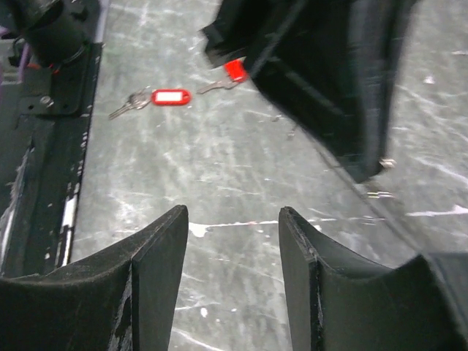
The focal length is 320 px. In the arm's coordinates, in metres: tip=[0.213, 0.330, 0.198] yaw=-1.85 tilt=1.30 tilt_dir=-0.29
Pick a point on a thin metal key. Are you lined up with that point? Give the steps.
Thin metal key: at (137, 102)
Where the gripper would land, going straight down: (235, 269)
Gap right in the picture ≈ -0.124 m
Gap up in the picture ≈ 0.199 m
Picture right, in the arm's axes = (cos(yaw), sin(yaw)) = (cos(-1.85), sin(-1.85)) = (-0.276, -0.961)
Picture up, in the arm's axes = (-sin(yaw), cos(yaw)) = (0.961, -0.276)
Move = gap right · picture right + gap up · picture up = -0.124 · (-0.276, -0.961) + 0.199 · (0.961, -0.276) = (0.225, 0.064) m
Target = tip + move = (0.213, 0.330) + (0.225, 0.064) = (0.438, 0.394) m
Length of the move = √(0.225² + 0.064²) = 0.234 m
Lined up (within 0.02 m)? 0.234 ≥ 0.02, so no
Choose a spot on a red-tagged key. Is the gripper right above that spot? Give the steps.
Red-tagged key: at (165, 96)
Where the gripper would land, going straight down: (235, 269)
Gap right in the picture ≈ -0.089 m
Gap up in the picture ≈ 0.204 m
Picture right, in the arm's axes = (cos(yaw), sin(yaw)) = (cos(-1.85), sin(-1.85)) = (-0.276, -0.961)
Picture up, in the arm's axes = (-sin(yaw), cos(yaw)) = (0.961, -0.276)
Move = gap right · picture right + gap up · picture up = -0.089 · (-0.276, -0.961) + 0.204 · (0.961, -0.276) = (0.221, 0.029) m
Target = tip + move = (0.213, 0.330) + (0.221, 0.029) = (0.434, 0.359) m
Length of the move = √(0.221² + 0.029²) = 0.223 m
Lined up (within 0.02 m)? 0.223 ≥ 0.02, so no
